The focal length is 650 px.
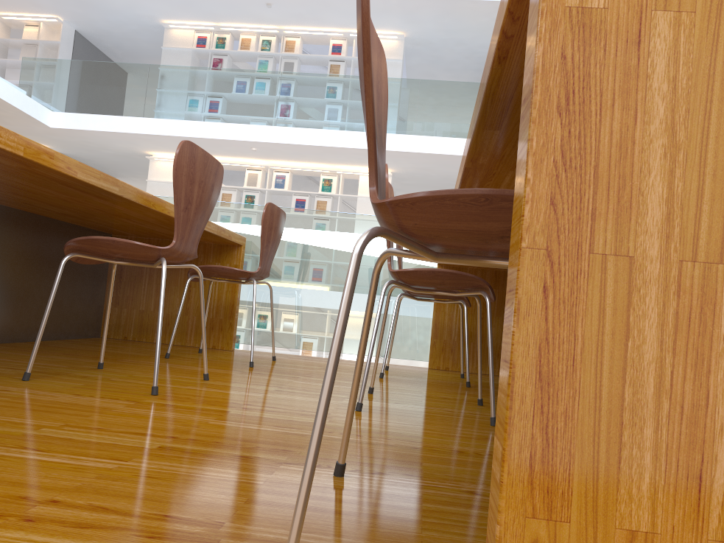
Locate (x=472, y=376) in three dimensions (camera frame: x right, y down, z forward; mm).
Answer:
(545, 520, 3225)

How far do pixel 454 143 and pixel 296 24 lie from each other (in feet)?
10.5

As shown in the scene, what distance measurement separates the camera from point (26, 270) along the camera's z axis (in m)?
2.79

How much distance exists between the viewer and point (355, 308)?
3.55 meters

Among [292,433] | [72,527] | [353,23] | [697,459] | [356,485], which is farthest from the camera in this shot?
[353,23]

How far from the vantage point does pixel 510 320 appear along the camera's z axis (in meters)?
0.39

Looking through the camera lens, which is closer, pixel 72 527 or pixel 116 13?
pixel 72 527

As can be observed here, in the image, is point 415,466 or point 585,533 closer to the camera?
point 585,533

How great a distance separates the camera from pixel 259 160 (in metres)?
9.60

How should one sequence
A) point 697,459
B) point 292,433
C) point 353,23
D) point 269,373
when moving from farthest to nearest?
1. point 353,23
2. point 269,373
3. point 292,433
4. point 697,459

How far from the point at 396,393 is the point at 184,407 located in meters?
0.87

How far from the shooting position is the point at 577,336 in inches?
14.5

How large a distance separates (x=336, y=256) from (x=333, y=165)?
19.8 feet

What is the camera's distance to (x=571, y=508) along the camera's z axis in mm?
362

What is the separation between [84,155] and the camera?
1042 centimetres

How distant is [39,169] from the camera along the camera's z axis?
170cm

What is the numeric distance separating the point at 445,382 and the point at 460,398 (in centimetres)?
57

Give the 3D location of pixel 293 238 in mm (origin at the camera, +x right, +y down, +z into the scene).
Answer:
(-376, -182, 3581)

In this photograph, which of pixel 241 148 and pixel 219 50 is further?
pixel 219 50

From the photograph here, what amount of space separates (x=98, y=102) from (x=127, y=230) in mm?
6435

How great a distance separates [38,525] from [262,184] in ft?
30.4

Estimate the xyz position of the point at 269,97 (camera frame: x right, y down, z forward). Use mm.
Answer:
(-1211, -2286, 8596)

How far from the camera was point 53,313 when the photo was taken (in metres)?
3.02
